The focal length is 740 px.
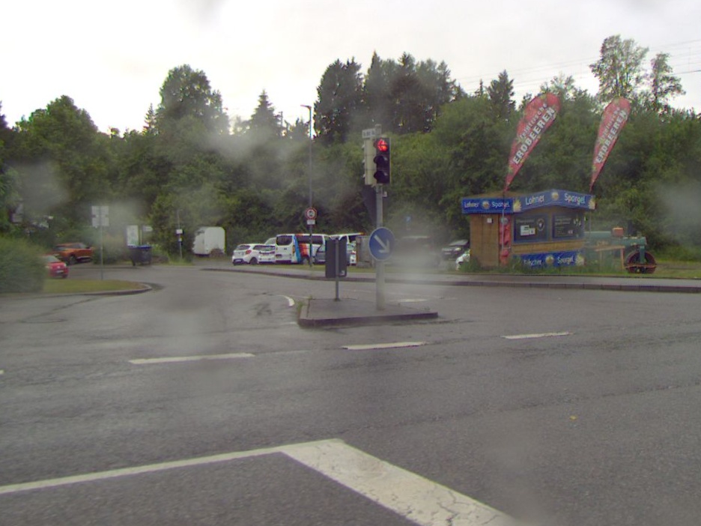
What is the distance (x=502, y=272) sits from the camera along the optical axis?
22903 mm

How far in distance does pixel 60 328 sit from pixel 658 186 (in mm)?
47079

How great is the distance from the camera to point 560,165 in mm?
52268

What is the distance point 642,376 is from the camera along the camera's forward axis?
7862mm

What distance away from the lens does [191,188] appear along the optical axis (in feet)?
239

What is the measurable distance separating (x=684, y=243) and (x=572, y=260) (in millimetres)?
21935

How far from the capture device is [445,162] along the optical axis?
60.9 meters

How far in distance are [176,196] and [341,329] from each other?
5100 centimetres

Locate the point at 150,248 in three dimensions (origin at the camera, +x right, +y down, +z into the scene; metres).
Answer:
(-13.96, -1.02, 51.17)

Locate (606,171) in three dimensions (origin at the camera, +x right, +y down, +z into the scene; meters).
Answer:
(17.53, -6.10, 50.90)

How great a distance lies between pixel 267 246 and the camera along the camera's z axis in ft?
151

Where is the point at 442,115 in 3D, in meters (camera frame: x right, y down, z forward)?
(8.50, -13.19, 68.38)

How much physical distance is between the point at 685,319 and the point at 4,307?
11483 mm

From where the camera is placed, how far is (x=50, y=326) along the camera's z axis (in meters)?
4.96

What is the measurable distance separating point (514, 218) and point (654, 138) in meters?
29.8

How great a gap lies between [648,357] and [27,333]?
708cm

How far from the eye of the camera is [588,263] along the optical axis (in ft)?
78.9

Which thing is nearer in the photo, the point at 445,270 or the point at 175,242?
the point at 445,270

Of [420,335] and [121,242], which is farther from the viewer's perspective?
[121,242]

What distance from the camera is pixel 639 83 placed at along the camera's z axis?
79.4 m

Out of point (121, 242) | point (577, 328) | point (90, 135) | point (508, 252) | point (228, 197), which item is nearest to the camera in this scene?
point (577, 328)

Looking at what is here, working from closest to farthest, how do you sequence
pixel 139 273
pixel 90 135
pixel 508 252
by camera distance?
pixel 508 252
pixel 139 273
pixel 90 135

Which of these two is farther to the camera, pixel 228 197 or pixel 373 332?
pixel 228 197
